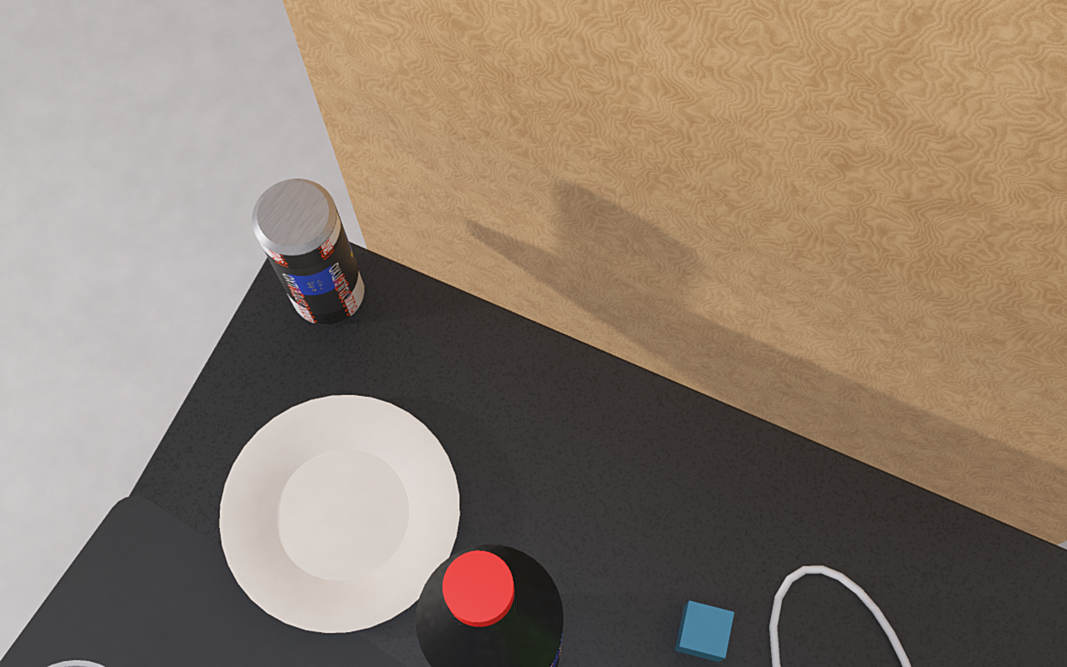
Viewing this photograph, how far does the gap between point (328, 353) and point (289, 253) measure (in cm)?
13.2

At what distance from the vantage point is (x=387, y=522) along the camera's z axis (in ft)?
2.711

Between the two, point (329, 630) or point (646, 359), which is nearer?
point (329, 630)

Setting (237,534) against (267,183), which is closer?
(237,534)

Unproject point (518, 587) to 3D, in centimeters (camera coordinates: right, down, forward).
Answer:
(-0.7, 12.2, 58.5)

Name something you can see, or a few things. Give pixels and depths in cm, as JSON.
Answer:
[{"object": "plate", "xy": [338, 514], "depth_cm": 82.8}, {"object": "block", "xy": [704, 631], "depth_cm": 77.5}]

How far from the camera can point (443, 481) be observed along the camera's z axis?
825mm

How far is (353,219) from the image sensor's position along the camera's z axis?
66.11 inches

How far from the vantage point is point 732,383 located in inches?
41.02

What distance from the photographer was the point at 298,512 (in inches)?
32.64

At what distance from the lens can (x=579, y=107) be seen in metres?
0.735

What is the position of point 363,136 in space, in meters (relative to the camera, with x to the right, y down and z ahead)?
(-0.128, -0.148, 0.916)

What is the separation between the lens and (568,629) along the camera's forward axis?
805 millimetres

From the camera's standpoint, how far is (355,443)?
0.843 metres

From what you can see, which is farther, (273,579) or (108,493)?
(108,493)

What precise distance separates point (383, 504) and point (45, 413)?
92.8 centimetres

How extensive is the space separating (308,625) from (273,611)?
2.5 cm

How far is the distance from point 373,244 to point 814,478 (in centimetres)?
48.4
